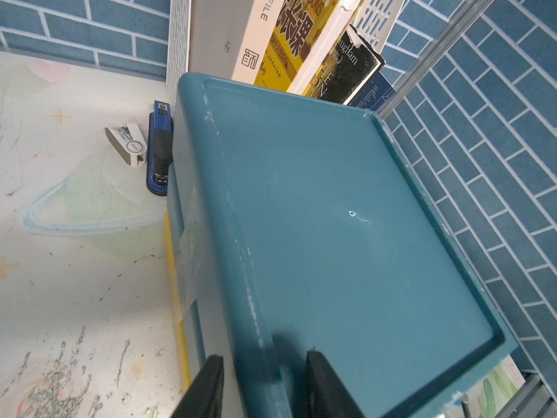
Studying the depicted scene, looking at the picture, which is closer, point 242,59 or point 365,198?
point 365,198

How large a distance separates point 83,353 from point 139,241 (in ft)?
0.413

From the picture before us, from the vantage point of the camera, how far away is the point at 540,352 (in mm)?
531

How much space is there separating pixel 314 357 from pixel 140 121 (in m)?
0.441

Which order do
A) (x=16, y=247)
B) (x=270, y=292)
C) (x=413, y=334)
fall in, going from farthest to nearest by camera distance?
(x=16, y=247)
(x=413, y=334)
(x=270, y=292)

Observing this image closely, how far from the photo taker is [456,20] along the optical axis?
2.012 feet

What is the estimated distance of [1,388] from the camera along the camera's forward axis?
188 mm

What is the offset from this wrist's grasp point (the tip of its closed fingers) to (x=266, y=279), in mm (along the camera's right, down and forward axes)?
(0, -25, 12)

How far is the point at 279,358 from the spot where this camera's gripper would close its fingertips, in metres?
0.007

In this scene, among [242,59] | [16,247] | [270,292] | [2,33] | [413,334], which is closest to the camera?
[270,292]

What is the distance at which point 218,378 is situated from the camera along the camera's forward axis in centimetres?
7.9

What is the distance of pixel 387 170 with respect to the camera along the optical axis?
0.662 ft

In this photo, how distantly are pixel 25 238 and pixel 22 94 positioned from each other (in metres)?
0.220

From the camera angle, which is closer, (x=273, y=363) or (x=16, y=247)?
(x=273, y=363)

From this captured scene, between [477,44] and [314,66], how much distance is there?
1.787ft

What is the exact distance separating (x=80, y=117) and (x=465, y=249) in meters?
0.877

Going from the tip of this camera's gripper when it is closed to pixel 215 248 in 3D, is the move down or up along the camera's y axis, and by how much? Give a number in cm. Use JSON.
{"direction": "up", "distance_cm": 3.8}

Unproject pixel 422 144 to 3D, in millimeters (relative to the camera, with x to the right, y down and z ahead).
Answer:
(416, -174, 717)

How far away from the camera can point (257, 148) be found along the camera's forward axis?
0.143 meters

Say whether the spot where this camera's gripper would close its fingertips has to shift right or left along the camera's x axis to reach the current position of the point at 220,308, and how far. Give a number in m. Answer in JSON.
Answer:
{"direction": "left", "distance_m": 0.019}

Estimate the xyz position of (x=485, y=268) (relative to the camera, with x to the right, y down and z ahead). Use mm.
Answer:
(512, 141, 607)

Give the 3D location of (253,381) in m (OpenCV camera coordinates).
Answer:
(-0.009, 0.056, 0.078)

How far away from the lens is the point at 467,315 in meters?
0.156

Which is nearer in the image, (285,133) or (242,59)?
(285,133)

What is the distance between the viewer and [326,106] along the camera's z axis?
0.662 feet

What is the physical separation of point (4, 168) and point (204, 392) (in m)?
0.391

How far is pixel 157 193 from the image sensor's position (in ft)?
1.101
